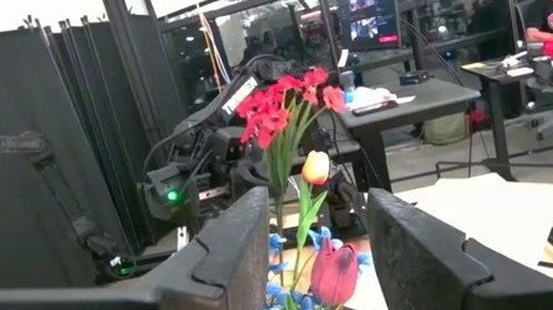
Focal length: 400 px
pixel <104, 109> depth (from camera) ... 2.90 metres
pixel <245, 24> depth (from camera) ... 3.53 metres
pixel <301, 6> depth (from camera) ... 3.49 metres
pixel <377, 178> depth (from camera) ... 1.36 metres
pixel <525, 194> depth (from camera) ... 0.61 metres
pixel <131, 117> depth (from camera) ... 3.09 metres
